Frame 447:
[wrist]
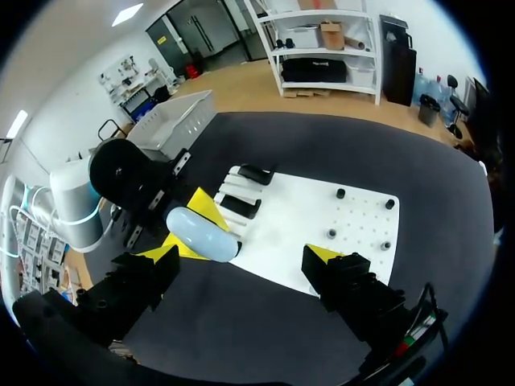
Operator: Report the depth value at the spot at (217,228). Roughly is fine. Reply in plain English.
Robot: The range from the camera to the spot at (217,228) is 11 cm.
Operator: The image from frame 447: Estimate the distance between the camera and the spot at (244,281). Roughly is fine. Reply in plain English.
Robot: The distance from the camera to the spot at (244,281) is 21 cm.
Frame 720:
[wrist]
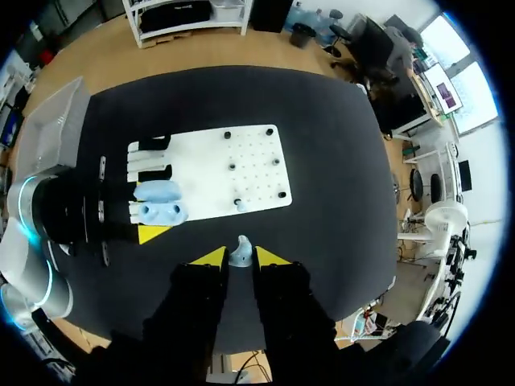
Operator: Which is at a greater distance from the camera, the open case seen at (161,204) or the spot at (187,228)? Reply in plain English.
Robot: In this photo, of the open case seen at (161,204) and the spot at (187,228), the more distant one is the spot at (187,228).
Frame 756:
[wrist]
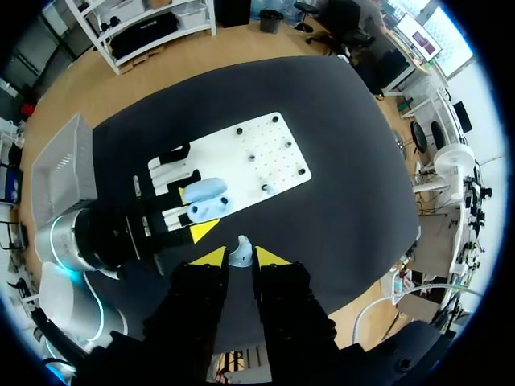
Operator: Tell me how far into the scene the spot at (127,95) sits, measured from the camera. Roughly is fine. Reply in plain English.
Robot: Looking through the camera, the spot at (127,95) is about 112 cm away.
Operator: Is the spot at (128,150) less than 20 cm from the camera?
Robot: No
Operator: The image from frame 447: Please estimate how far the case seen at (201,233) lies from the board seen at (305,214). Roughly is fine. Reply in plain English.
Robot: The segment joining the case seen at (201,233) and the board seen at (305,214) has a length of 16 cm.
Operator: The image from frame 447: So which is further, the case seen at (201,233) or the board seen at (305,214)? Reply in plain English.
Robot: Of the case seen at (201,233) and the board seen at (305,214), the one with the larger depth is the board.
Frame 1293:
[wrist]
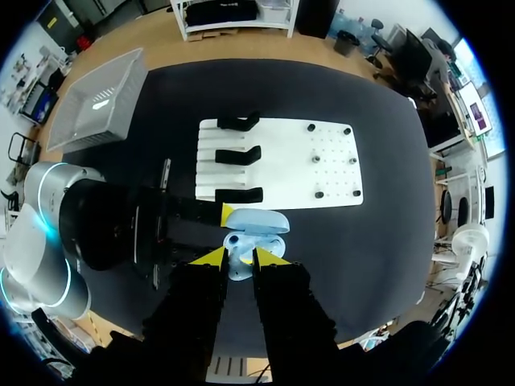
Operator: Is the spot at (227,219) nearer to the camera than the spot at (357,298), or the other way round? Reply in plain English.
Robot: From the camera's viewpoint, the closer of the spot at (357,298) and the spot at (227,219) is the spot at (227,219).
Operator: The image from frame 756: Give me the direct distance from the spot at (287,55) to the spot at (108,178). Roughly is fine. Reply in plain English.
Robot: The straight-line distance between the spot at (287,55) and the spot at (108,178) is 171 cm.
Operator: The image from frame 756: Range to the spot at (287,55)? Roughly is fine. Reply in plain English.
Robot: Measured from the camera, the spot at (287,55) is 124 cm away.
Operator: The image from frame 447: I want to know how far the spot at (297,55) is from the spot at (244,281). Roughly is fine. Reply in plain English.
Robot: The Euclidean distance from the spot at (297,55) to the spot at (244,281) measures 226 cm.
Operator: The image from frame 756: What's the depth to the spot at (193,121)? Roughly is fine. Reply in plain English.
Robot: The estimated depth of the spot at (193,121) from the camera is 33 cm.
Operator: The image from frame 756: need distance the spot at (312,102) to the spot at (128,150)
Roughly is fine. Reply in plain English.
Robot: In the real scene, the spot at (312,102) and the spot at (128,150) are separated by 45 cm, point to point.
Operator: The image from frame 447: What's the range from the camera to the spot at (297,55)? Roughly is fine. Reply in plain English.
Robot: The camera sees the spot at (297,55) at a depth of 153 cm.
